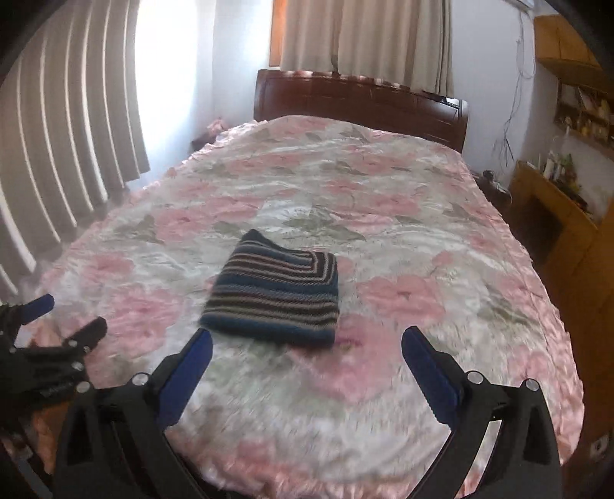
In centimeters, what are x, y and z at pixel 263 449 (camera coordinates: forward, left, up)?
(26.7, 7.0, -29.0)

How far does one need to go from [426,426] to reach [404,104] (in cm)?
203.3

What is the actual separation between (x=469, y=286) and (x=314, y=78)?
1904 millimetres

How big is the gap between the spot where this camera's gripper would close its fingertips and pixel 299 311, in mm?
298

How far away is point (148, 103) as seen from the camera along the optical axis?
1039 mm

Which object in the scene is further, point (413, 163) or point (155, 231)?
point (413, 163)

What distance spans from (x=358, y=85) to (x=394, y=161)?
2.838 feet

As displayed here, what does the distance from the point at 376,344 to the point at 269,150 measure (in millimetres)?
1167

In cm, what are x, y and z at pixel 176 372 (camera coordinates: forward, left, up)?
(7.8, 5.5, -4.6)

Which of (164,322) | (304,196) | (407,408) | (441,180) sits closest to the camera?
(407,408)

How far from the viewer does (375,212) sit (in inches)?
33.09

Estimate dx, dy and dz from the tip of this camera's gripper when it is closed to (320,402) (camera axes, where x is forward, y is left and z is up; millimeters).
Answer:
(201, -17, -195)

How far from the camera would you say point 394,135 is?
4.789 feet

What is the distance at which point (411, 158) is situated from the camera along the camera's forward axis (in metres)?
1.296

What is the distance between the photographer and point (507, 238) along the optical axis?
2.439 ft

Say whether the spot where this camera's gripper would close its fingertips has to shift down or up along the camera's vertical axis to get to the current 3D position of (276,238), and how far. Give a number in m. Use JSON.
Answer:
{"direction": "up", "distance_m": 0.100}

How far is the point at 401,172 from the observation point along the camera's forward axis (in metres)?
1.139

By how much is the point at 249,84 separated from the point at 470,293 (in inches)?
86.57

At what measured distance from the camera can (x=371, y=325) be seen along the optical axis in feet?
1.488

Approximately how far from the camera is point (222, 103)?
1721 mm

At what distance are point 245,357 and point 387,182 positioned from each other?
3.222 feet

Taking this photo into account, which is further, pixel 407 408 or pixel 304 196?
pixel 304 196

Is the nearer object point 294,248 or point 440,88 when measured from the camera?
point 294,248

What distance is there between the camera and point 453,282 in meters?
0.543

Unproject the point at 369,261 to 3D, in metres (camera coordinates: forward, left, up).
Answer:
(0.621, -0.164, -0.001)

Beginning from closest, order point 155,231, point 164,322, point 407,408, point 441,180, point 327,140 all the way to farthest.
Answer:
point 407,408 < point 164,322 < point 155,231 < point 441,180 < point 327,140

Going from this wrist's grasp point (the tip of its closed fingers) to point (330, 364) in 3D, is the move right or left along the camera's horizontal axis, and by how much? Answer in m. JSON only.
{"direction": "right", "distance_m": 0.038}
